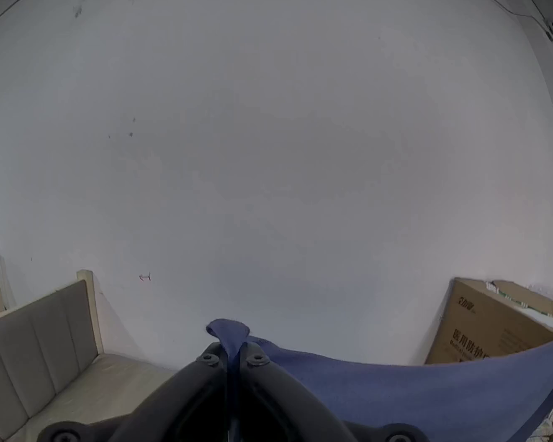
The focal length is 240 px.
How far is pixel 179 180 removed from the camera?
2.478 ft

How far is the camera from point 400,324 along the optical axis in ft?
2.743

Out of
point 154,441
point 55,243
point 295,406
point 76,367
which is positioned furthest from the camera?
point 55,243

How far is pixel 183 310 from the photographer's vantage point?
787mm

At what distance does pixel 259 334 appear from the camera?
0.806 metres

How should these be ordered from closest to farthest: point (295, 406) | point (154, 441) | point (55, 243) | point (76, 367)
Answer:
point (154, 441) < point (295, 406) < point (76, 367) < point (55, 243)

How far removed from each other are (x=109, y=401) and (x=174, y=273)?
0.538m

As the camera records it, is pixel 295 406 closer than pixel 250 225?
Yes

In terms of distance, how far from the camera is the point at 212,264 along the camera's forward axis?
78.0 centimetres

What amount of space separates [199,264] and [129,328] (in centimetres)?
44.1

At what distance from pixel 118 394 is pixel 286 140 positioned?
1.067 m

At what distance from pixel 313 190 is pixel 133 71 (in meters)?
0.845

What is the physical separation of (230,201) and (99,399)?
85.0 centimetres

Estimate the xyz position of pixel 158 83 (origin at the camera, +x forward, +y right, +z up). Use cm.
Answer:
(72.5, -41.5, 53.4)

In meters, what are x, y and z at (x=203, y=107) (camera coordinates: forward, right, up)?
(0.742, -0.237, 0.400)

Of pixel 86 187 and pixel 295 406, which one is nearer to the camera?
pixel 295 406

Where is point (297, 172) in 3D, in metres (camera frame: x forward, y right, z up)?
(0.773, 0.069, 0.158)

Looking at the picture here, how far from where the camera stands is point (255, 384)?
7.0cm

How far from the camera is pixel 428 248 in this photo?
81.7cm

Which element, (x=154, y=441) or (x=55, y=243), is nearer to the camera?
(x=154, y=441)

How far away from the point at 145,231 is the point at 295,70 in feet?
2.613

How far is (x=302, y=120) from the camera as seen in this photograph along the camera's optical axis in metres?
0.762

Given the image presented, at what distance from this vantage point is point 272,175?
2.527 ft
